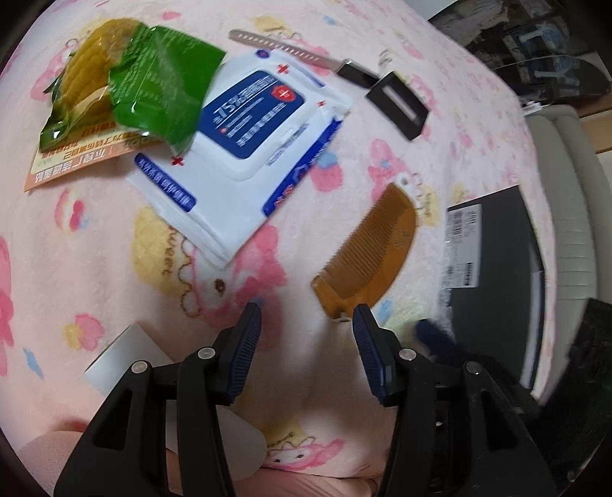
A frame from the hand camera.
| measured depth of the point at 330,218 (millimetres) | 157 |
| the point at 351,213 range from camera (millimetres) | 165 |
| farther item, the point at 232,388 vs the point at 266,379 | point at 266,379 |
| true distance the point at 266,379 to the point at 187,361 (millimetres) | 73 |
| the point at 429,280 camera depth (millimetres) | 197 |
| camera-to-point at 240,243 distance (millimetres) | 115 |
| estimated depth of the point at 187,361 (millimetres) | 68 |
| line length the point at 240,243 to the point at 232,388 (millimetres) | 70 |
